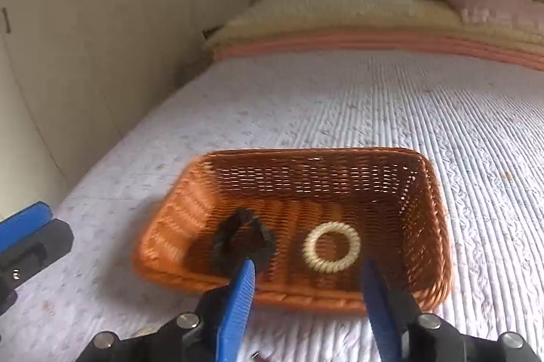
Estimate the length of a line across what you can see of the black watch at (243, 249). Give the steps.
True size: about 6.6 cm
Endpoints: (218, 225), (266, 271)
Size in pixels = sqrt((266 - 218)^2 + (271 - 225)^2) = 66 px
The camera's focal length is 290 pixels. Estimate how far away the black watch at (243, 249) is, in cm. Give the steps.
Distance = focal length * true size / size in pixels = 290 * 6.6 / 66 = 29.0 cm
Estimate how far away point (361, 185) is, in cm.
33.4
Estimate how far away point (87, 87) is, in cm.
100.0
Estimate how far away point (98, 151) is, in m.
1.137
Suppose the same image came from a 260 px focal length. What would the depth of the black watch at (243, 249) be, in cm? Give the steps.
Distance = focal length * true size / size in pixels = 260 * 6.6 / 66 = 26.0 cm
